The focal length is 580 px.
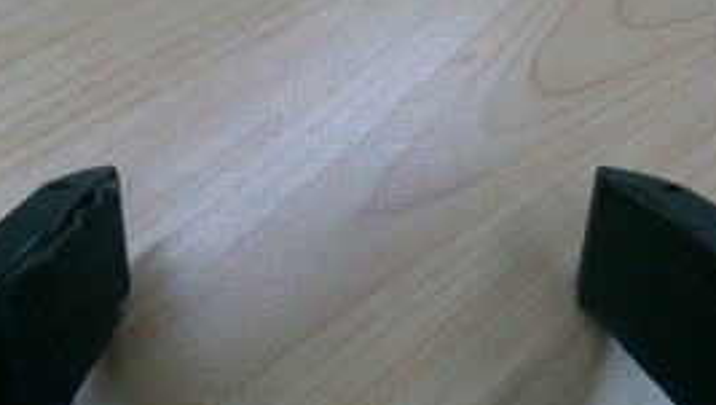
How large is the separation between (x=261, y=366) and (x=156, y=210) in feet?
0.114

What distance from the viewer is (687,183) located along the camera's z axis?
0.119 metres

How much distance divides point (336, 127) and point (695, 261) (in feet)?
0.218

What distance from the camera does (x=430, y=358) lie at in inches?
3.93

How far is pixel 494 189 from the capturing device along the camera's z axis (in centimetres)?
11.5

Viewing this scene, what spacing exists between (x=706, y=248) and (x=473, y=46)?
7.2 cm

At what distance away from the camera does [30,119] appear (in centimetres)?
11.1

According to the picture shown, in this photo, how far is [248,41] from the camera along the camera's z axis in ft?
0.410

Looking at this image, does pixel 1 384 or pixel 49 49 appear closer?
pixel 1 384

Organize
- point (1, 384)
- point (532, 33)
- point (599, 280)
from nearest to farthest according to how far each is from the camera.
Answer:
1. point (1, 384)
2. point (599, 280)
3. point (532, 33)

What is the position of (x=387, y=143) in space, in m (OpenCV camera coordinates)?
(0.006, -0.012, 0.117)

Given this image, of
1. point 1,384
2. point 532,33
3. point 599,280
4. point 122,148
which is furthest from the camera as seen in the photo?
point 532,33

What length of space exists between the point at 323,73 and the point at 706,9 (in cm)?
9.1

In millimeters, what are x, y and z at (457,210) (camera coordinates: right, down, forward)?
(18, 1, 112)

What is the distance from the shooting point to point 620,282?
0.085m

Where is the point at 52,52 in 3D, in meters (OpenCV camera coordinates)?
(-0.067, -0.033, 0.119)

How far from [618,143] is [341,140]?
55 millimetres

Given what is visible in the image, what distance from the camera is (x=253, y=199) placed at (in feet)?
0.357

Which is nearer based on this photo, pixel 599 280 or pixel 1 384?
pixel 1 384

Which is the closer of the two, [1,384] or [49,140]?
[1,384]

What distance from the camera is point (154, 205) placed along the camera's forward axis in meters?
0.106

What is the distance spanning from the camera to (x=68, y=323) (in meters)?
0.069
